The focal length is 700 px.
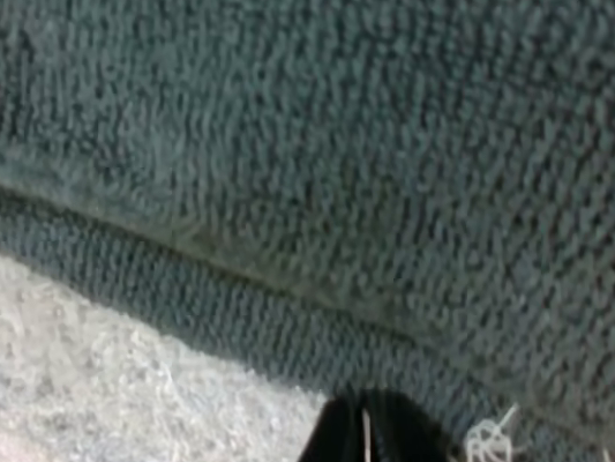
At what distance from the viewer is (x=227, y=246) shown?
0.405 feet

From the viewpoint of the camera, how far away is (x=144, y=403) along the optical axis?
0.149 meters

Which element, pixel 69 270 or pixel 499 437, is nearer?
pixel 499 437

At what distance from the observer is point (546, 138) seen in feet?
0.318

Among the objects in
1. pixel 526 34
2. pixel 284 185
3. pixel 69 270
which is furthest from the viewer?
pixel 69 270

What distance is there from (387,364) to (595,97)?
5.8 centimetres

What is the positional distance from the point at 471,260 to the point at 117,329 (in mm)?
80

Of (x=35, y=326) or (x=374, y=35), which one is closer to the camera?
(x=374, y=35)

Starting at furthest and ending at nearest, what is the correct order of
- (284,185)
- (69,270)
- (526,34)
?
(69,270)
(284,185)
(526,34)

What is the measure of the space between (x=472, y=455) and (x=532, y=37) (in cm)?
7.1

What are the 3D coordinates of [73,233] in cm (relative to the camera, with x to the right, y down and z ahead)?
(-4.6, 0.1, 14.1)

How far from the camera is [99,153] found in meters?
0.127

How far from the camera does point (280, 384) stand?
0.453 feet

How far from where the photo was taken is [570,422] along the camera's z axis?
11.3 centimetres

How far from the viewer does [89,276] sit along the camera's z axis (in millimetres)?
143

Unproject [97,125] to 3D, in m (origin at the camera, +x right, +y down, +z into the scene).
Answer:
(-0.037, -0.018, 0.124)

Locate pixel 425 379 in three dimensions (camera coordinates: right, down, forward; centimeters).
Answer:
(2.1, 2.6, 12.2)

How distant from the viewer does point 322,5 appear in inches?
4.05

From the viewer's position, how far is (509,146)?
99 mm

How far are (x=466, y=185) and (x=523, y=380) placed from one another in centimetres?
3.4

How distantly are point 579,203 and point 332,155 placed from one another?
3.7cm

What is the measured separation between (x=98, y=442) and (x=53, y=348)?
2.2cm

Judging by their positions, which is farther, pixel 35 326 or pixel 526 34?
pixel 35 326
